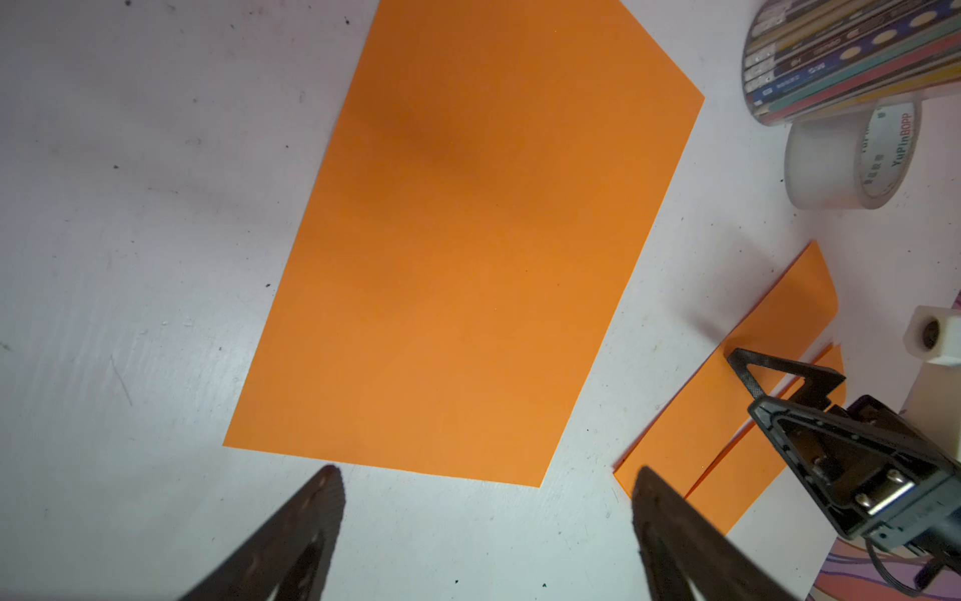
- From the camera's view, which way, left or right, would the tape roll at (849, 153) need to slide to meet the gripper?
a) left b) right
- a) left
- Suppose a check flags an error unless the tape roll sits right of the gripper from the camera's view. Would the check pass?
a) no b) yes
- b) yes
